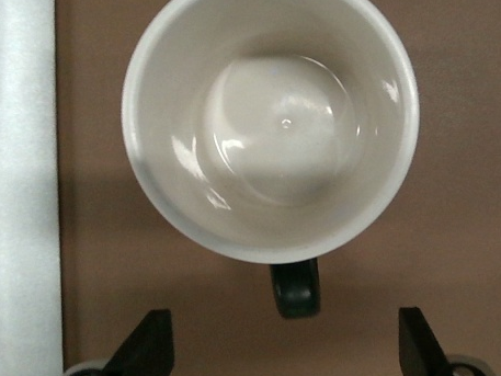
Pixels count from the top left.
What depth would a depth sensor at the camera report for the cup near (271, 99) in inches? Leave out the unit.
8.6
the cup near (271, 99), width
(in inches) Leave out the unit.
3.7
